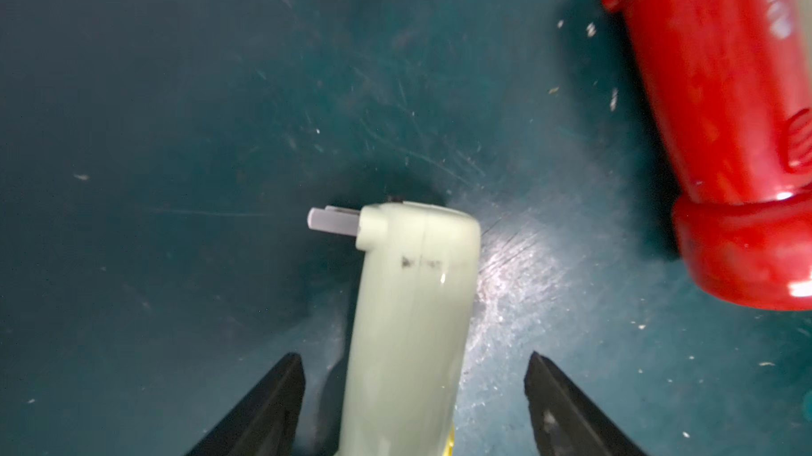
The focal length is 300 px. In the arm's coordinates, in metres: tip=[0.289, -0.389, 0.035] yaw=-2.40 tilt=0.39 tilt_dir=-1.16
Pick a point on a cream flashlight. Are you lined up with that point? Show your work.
Cream flashlight: at (409, 315)
Where the gripper would land: (415, 373)
Offset right in the picture ≈ -0.002 m
Offset up in the picture ≈ 0.021 m
Picture right, in the arm's axes = (cos(yaw), sin(yaw)) = (cos(-2.40), sin(-2.40)) = (-0.737, -0.675)
Picture up, in the arm's axes = (-sin(yaw), cos(yaw)) = (0.675, -0.737)
Move = offset right × picture right + offset up × picture up = -0.002 × (-0.737, -0.675) + 0.021 × (0.675, -0.737) = (0.016, -0.014) m
New position = tip + move = (0.289, -0.389) + (0.016, -0.014) = (0.305, -0.403) m
Distance to move = √(0.016² + (-0.014)²) = 0.021 m
Lined up (within 0.02 m)? 0.021 ≥ 0.02, so no
